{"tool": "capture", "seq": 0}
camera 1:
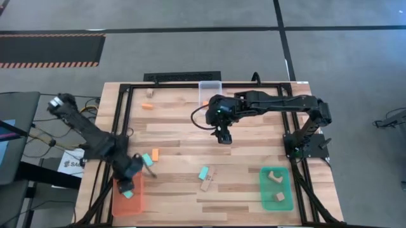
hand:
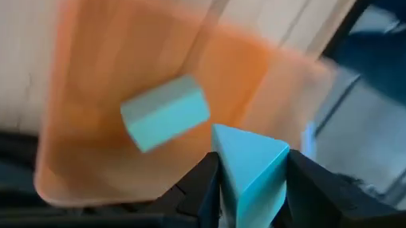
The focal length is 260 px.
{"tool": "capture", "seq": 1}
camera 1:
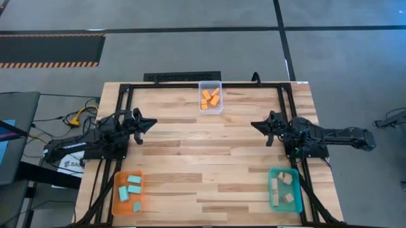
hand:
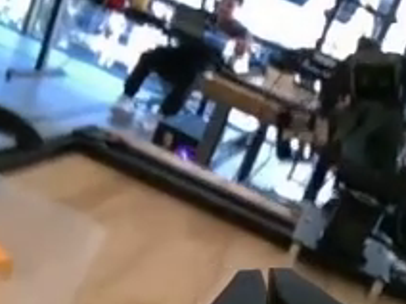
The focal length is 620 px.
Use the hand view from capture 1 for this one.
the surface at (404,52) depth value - 0.614m
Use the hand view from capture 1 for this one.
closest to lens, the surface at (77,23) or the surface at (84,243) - The surface at (84,243)
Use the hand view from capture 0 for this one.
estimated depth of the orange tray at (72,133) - 0.211m
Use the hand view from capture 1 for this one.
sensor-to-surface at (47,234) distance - 0.461m
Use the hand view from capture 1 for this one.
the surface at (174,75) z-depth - 4.044m
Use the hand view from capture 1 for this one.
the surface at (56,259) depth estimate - 0.461m
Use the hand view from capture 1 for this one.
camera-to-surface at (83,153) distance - 0.813m
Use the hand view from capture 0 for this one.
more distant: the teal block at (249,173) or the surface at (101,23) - The surface at (101,23)
